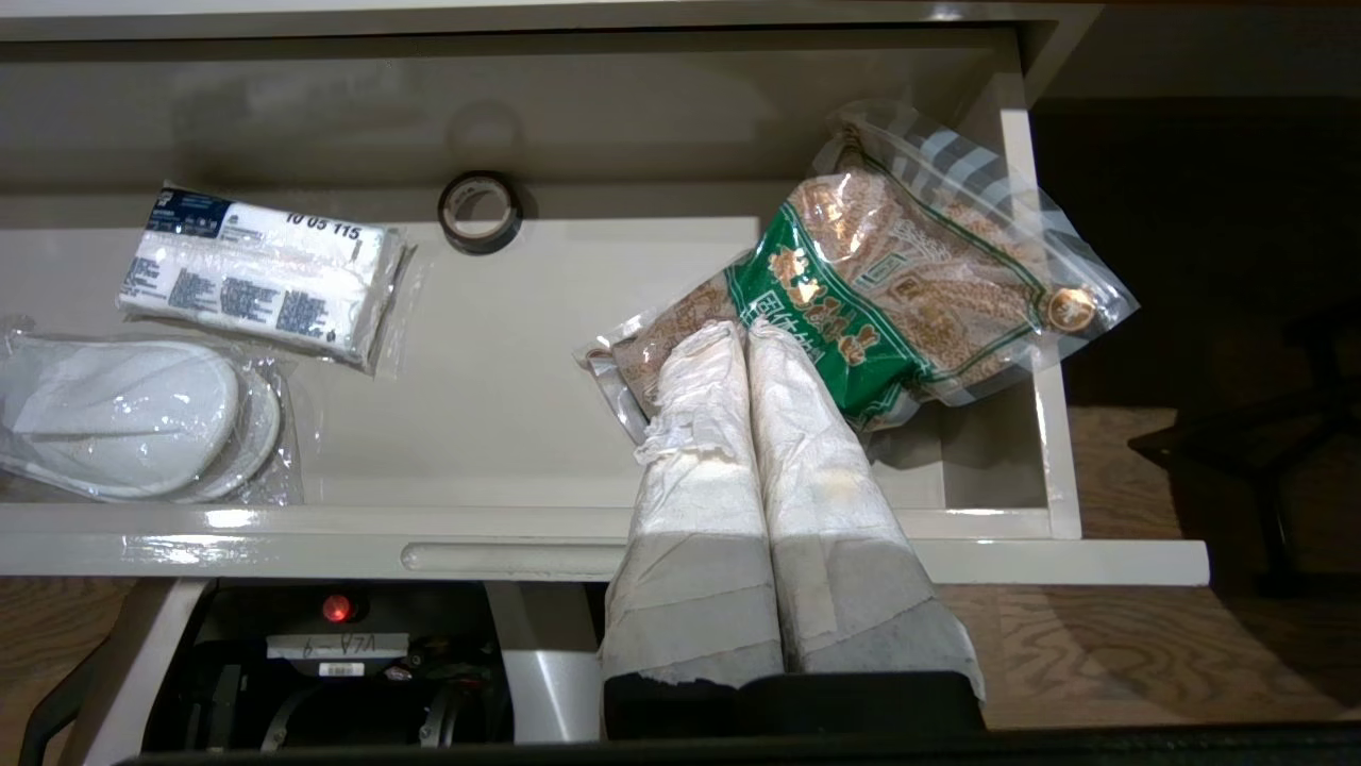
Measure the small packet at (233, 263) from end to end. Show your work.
Physical size ≈ 19.3 cm
Edge pixels: (141, 241), (388, 302)
Size in pixels = √((388 - 141)² + (302 - 241)²) = 254 px
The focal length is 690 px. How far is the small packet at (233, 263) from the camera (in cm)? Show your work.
Distance = focal length · physical size / size in pixels = 690 · 19.3 / 254 = 52.4 cm
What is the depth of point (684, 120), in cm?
45.2
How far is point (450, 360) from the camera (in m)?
0.51
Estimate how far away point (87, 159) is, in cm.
50.1
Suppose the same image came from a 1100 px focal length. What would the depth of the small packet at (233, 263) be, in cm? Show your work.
Distance = focal length · physical size / size in pixels = 1100 · 19.3 / 254 = 83.6 cm
